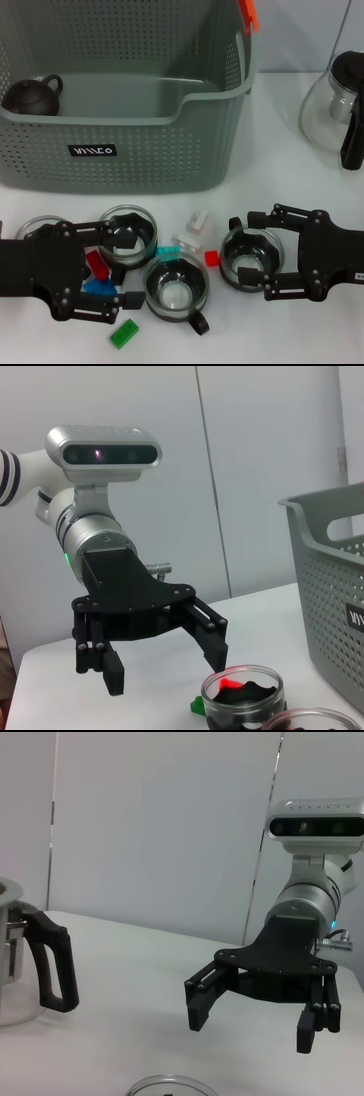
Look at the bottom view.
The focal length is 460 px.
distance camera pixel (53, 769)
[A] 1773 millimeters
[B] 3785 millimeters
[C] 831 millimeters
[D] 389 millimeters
[C]

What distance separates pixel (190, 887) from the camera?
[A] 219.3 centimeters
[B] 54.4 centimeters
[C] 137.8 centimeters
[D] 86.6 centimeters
[D]

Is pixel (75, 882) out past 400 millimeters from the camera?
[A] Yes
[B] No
[A]

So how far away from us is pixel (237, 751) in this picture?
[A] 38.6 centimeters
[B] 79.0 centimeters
[B]

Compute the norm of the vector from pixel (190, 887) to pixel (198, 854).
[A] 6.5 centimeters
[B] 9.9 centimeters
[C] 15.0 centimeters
[A]

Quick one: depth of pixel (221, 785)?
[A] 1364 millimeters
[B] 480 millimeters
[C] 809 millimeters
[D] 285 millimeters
[C]

